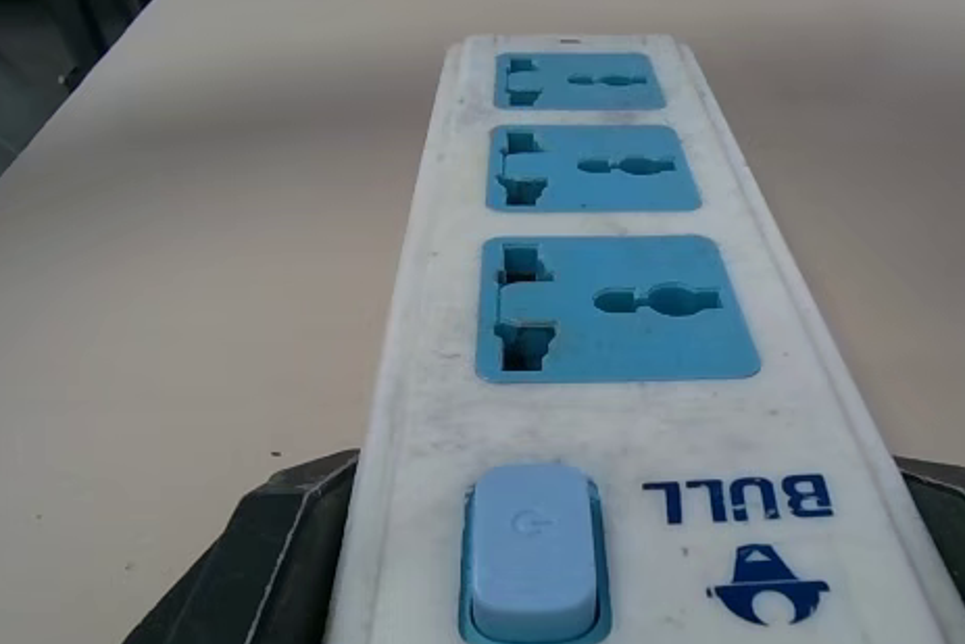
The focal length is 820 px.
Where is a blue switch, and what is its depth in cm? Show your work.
Location: (534, 578)
Edges: (465, 556), (601, 556)
Size in the image = 601 - 465 = 136 px
Physical size: about 1.1 cm
Distance = focal length * physical size / size in the image = 820 * 1.1 / 136 = 6.6 cm
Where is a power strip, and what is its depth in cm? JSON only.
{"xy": [647, 597], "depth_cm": 6.9}
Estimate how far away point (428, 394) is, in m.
0.088
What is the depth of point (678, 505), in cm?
7.6
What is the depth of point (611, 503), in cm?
7.6
